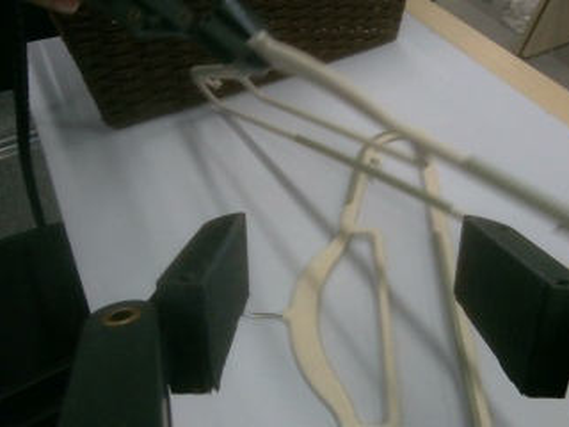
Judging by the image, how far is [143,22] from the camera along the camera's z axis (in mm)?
197

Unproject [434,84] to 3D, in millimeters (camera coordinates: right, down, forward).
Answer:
(183, -157, 454)

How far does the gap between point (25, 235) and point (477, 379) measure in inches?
18.15

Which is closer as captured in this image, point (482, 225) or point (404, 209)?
point (482, 225)

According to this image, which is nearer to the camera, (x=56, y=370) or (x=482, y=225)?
(x=482, y=225)

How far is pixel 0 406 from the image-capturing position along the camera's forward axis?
325mm

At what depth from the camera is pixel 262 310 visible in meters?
0.289

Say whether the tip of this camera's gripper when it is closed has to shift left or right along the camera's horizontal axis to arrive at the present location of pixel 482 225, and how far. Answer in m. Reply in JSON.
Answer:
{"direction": "right", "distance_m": 0.029}

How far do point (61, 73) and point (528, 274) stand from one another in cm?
52.0

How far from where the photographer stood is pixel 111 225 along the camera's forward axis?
0.338 meters

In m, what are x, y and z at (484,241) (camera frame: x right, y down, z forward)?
(0.046, 0.006, 0.085)

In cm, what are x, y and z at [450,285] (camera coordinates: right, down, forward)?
(13.1, 5.7, 29.4)

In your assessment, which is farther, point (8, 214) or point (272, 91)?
point (8, 214)

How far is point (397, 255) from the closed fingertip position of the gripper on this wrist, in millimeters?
219

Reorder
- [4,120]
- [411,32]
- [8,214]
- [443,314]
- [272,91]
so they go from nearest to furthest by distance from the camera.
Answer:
[443,314] < [272,91] < [411,32] < [8,214] < [4,120]

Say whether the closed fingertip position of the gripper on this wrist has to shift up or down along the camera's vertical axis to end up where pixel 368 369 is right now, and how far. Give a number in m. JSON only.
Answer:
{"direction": "down", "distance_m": 0.100}

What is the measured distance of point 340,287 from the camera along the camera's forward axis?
11.74 inches

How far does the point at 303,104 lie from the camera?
0.431 meters

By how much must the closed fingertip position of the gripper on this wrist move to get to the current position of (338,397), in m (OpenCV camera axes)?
(0.017, 0.114, 0.139)

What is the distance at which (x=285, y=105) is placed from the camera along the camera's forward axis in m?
0.424

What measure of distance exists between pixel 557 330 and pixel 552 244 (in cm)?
30.9

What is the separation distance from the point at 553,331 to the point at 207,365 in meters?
0.064

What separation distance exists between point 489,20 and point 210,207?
2.032 m

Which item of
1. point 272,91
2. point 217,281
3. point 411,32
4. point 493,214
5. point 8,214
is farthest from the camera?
point 8,214

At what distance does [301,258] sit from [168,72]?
22.5cm

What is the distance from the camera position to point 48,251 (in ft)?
1.386

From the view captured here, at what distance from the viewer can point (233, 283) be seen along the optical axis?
89mm
